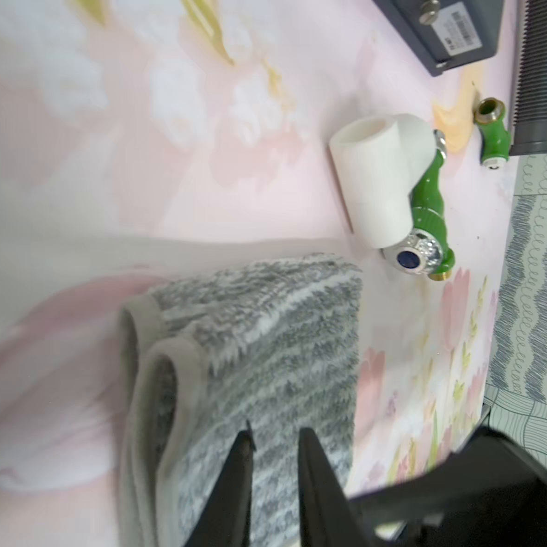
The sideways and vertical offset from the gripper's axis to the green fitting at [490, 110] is 9.0 in to the right and 3.2 in up.
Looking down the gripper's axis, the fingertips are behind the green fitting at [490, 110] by 12.0 in.
